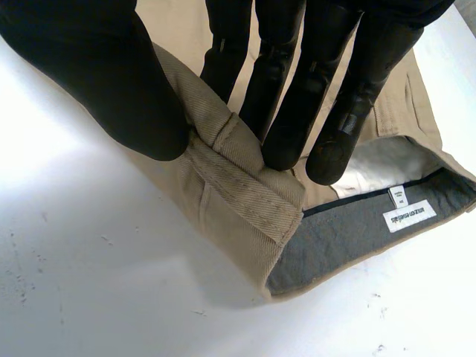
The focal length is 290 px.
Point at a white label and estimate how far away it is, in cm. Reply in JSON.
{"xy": [410, 217], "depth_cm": 25.0}
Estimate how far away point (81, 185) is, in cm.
16.4
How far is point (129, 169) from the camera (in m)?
0.178
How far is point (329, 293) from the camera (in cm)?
20.1
